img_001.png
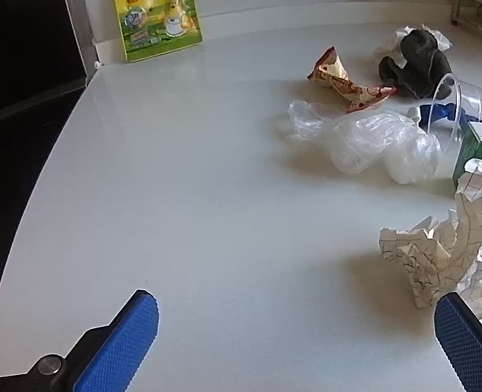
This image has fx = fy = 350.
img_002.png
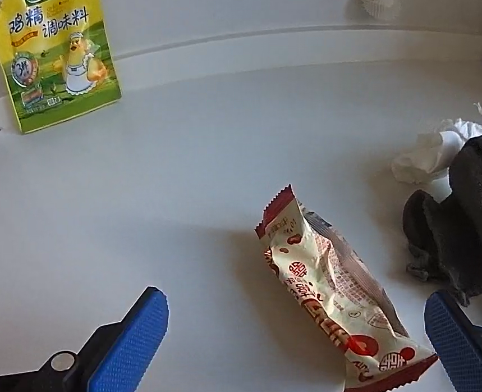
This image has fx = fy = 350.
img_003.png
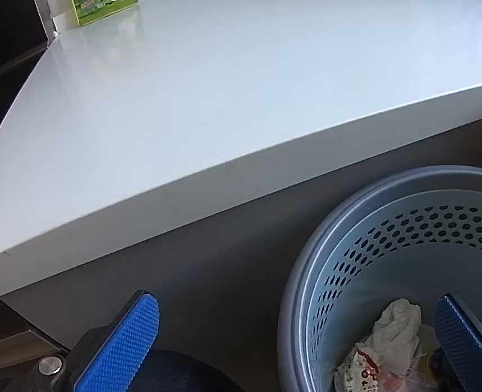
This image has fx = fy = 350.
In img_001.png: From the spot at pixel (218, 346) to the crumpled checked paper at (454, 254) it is 0.125 meters.
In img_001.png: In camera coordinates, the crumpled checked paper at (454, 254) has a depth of 0.134 meters.
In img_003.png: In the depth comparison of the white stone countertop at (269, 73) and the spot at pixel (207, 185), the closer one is the spot at pixel (207, 185).
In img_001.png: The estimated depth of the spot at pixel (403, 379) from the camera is 0.134 meters.
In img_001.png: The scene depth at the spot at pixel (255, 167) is 0.263 meters.
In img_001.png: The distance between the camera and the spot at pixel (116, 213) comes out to 0.250 meters.
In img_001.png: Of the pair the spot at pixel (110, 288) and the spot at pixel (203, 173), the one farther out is the spot at pixel (203, 173).
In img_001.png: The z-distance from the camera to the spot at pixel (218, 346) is 0.165 meters.
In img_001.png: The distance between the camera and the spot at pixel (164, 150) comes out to 0.298 meters.
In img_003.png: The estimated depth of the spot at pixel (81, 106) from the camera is 0.283 meters.
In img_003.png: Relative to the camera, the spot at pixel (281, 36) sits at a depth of 0.308 meters.
